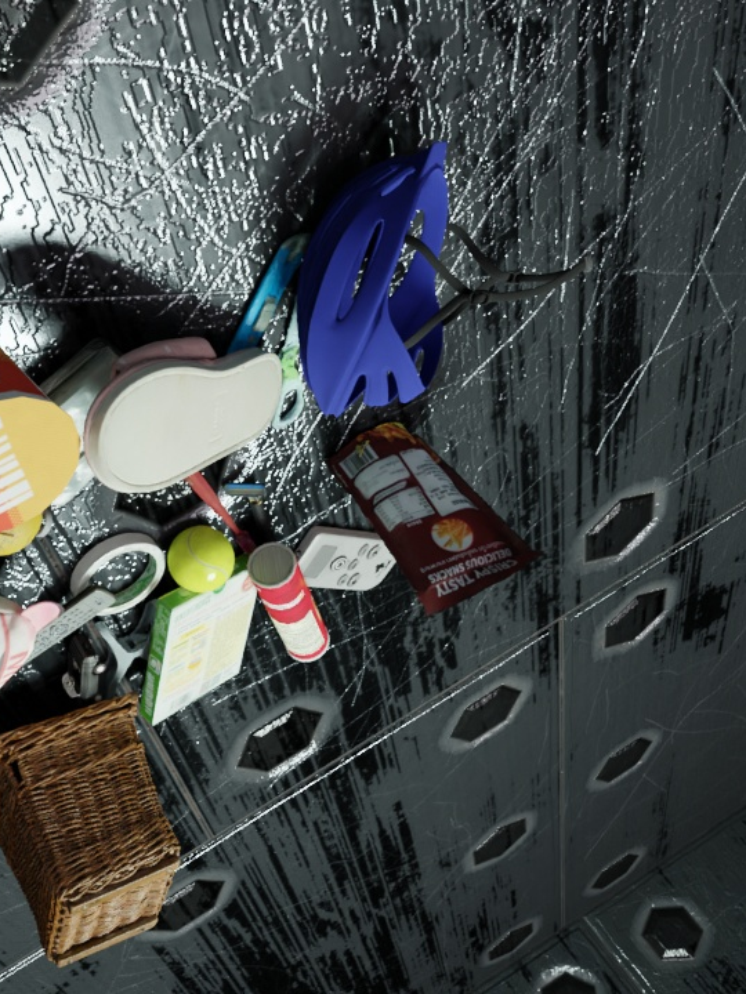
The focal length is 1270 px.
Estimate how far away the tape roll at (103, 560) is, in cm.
122.7
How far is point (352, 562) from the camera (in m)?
1.40
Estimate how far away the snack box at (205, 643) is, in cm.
132.7
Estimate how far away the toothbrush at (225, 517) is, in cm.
123.2
